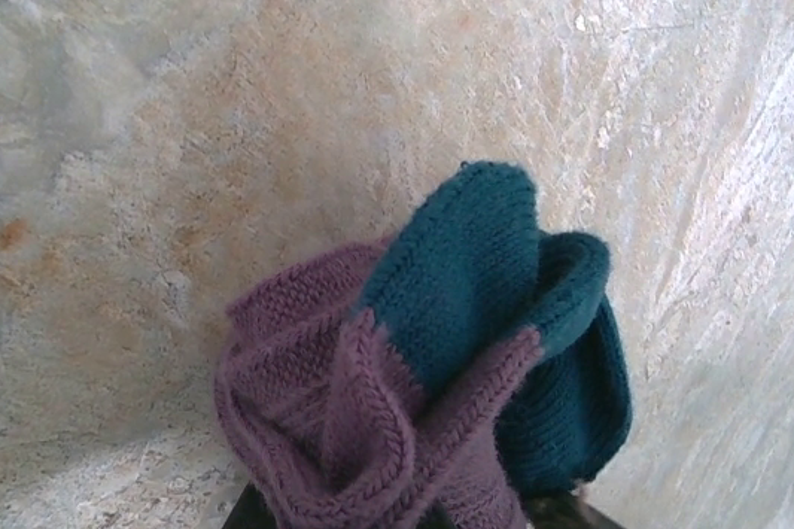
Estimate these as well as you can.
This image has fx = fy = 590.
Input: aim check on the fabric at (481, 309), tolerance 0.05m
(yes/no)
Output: yes
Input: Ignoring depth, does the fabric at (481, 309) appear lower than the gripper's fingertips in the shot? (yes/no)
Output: no
